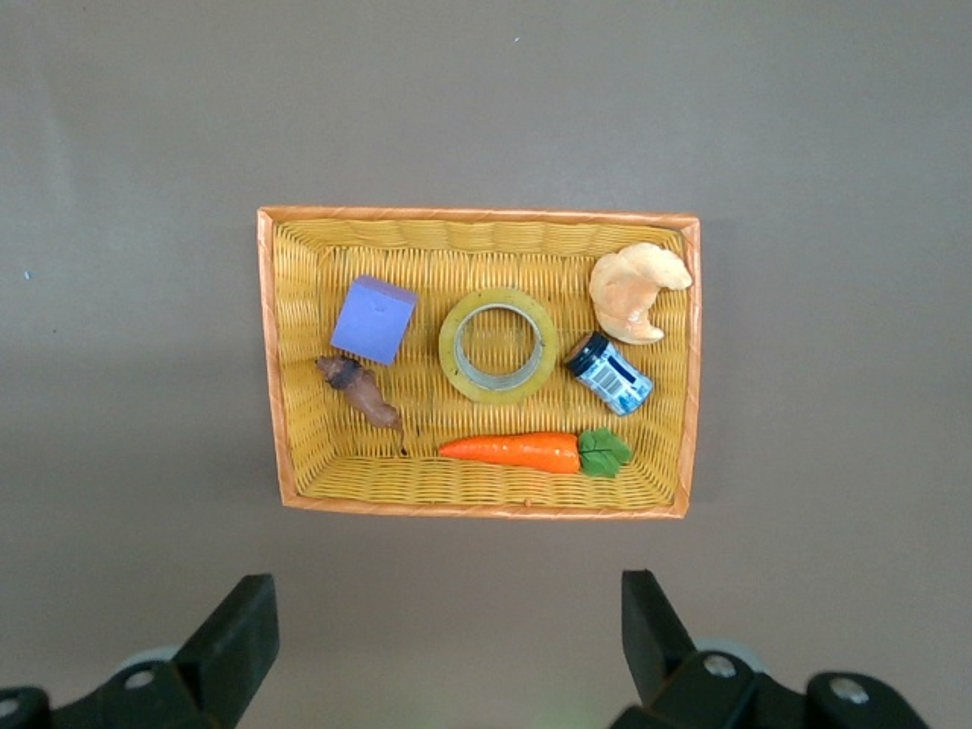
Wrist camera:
How far is the tape from where the picture was taken, in cm? Digits only. -> 56.0
